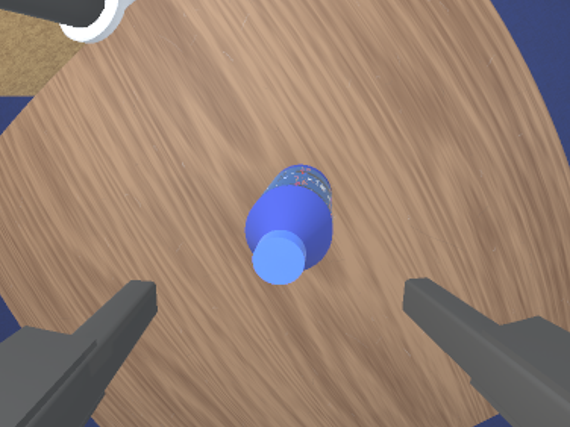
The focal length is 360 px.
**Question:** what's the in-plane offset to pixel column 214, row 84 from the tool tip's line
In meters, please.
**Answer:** 0.052 left, then 0.131 up

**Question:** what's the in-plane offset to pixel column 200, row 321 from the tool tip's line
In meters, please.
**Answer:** 0.076 left, then 0.142 down

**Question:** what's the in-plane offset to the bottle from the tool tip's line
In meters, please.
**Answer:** 0.010 right, then 0.014 up

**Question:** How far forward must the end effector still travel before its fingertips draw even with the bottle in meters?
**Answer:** 0.098

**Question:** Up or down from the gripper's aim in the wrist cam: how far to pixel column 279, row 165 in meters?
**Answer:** 0.048 up

